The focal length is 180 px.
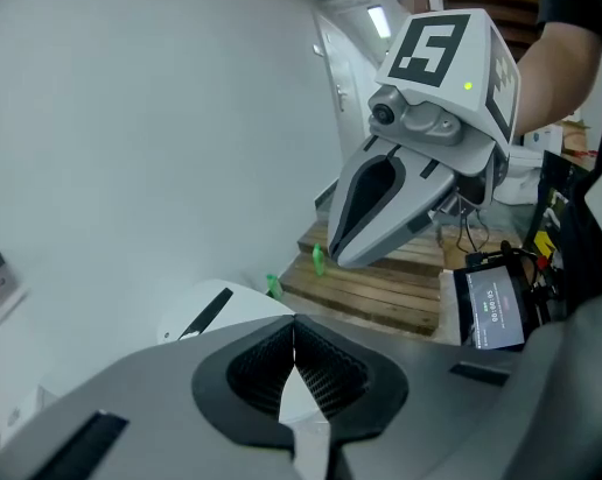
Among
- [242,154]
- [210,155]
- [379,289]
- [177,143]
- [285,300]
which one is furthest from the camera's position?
[285,300]

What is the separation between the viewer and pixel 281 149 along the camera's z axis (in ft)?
3.684

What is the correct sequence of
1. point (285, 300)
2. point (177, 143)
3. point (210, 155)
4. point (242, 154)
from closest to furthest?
point (177, 143), point (210, 155), point (242, 154), point (285, 300)

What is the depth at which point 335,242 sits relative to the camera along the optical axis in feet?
0.459

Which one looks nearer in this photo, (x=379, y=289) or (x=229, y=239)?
(x=229, y=239)

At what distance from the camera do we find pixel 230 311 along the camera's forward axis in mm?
618

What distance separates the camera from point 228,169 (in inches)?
32.20

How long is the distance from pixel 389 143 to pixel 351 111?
2743 millimetres

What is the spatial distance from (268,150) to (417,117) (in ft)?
3.604

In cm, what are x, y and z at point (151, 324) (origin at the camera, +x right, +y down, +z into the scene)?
(-64.7, 38.5, 59.3)

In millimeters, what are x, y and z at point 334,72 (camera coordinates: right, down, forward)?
(420, -1983, 1567)

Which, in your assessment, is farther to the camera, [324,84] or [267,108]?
[324,84]

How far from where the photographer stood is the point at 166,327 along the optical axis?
0.541 metres

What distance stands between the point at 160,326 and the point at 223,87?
1.157 m

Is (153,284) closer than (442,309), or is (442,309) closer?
(153,284)

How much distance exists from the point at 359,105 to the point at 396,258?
8.907ft

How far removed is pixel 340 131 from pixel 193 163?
182.8 centimetres

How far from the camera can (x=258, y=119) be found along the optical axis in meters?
0.909

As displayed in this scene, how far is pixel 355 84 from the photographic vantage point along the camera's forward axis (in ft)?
7.065

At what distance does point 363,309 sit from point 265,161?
1.066m

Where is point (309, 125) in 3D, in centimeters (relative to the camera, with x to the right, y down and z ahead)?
(8.4, -100.5, 135.9)

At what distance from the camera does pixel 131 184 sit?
474 millimetres

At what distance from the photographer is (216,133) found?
719 mm
